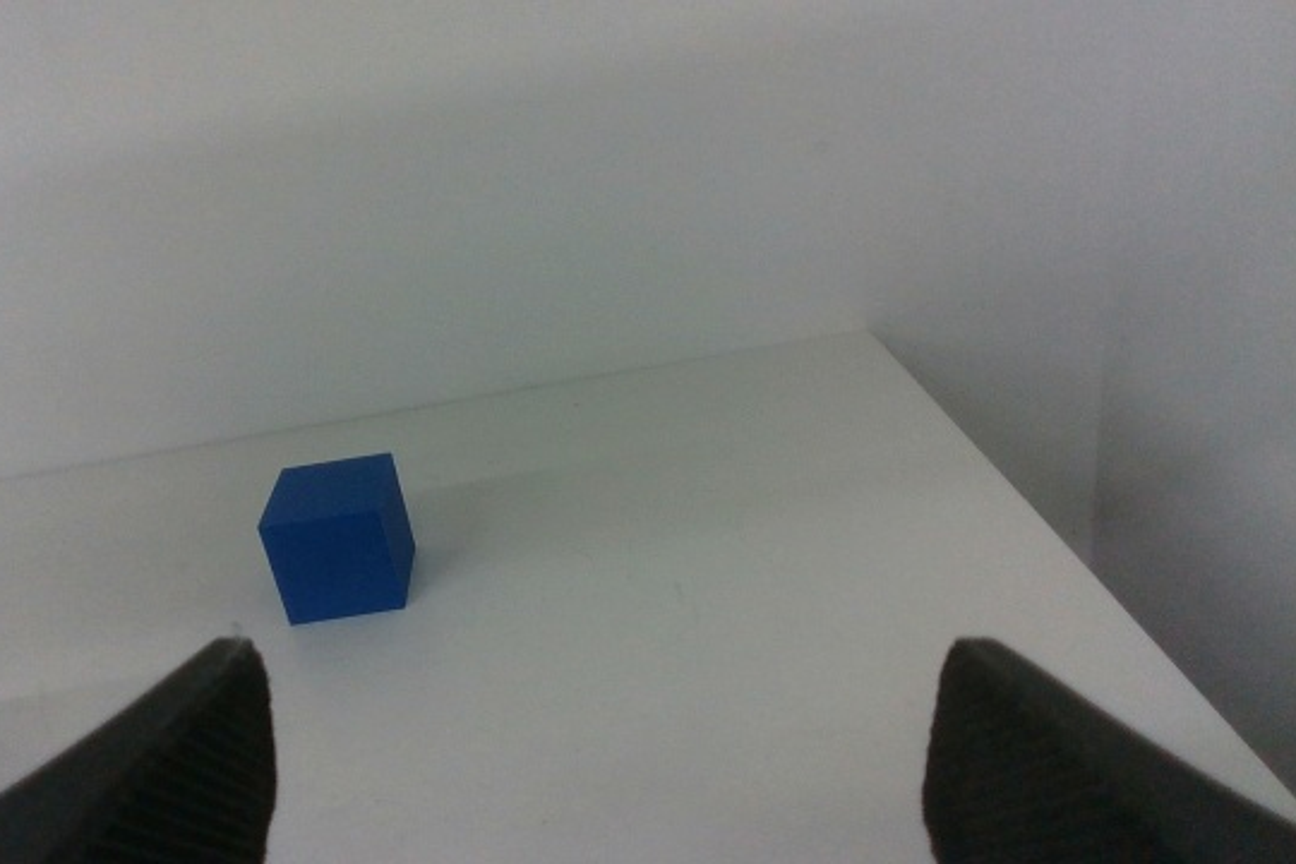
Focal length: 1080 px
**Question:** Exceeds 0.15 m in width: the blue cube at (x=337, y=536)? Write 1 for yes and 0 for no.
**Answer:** 0

